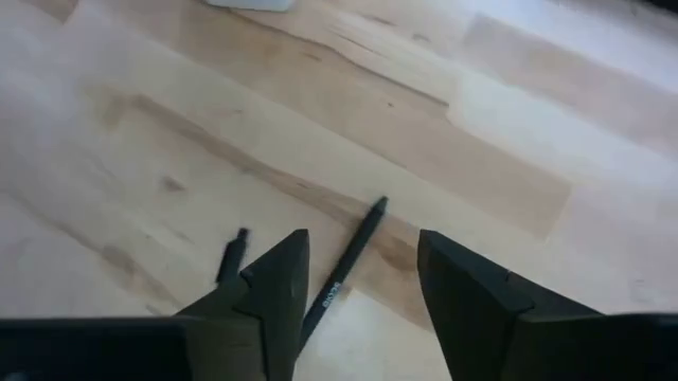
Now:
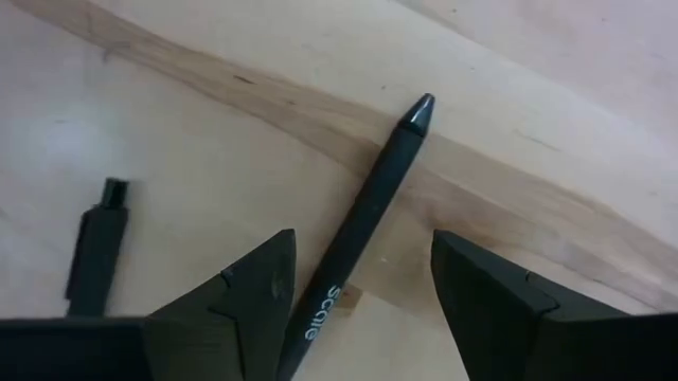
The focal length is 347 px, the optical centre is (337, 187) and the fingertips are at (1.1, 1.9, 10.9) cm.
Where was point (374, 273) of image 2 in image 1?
[358, 278]
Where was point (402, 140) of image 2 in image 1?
[372, 216]
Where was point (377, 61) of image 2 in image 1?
[362, 179]
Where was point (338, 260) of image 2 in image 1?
[340, 270]
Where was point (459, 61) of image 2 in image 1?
[400, 180]
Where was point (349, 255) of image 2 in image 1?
[345, 267]
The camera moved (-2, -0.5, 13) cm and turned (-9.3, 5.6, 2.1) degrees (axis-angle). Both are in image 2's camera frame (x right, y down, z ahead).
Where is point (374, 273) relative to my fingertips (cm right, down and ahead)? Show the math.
In image 1: (358, 278)
Lens distortion: small
With the camera's turn undone = (358, 278) rotated by (9.3, -5.6, -2.1) degrees = (326, 219)
Disparity in y = 219 - 273 = -54 px
Pixels from centre = 219 - 187 = 32 px
Depth = (focal length × move down - pixels from centre × move ahead) / disparity = (347 × (-0.5) - 32 × 13) / (-54) = (-173.5 - 416) / (-54) = -589.5 / (-54) = 10.9 cm
Right of the camera = (x - centre x) × depth / focal length = (374 - 337) × 10.9 / 347 = 1.2 cm
Down from the camera = (y - centre y) × depth / focal length = (273 - 187) × 10.9 / 347 = 2.7 cm
From the fingertips = (right, down, depth) - fingertips = (1.2, 2.7, 10.9) - (1.1, 1.9, 10.9) = (0.1, 0.8, 0.0) cm
Between the fingers? yes
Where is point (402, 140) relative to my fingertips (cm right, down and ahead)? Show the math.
In image 1: (372, 216)
Lens distortion: small
With the camera's turn undone = (372, 216) rotated by (9.3, -5.6, -2.1) degrees = (338, 159)
Disparity in x = 338 - 402 = -64 px
Pixels from centre = 338 - 337 = 1 px
Depth = (focal length × move right - pixels from centre × move ahead) / disparity = (347 × (-2) - 1 × 13) / (-64) = (-694 - 13) / (-64) = -707 / (-64) = 11.0 cm
Right of the camera = (x - centre x) × depth / focal length = (402 - 337) × 11.0 / 347 = 2.1 cm
Down from the camera = (y - centre y) × depth / focal length = (140 - 187) × 11.0 / 347 = -1.5 cm
From the fingertips = (right, down, depth) - fingertips = (2.1, -1.5, 11.0) - (1.1, 1.9, 10.9) = (1.0, -3.4, 0.1) cm
Between the fingers? no
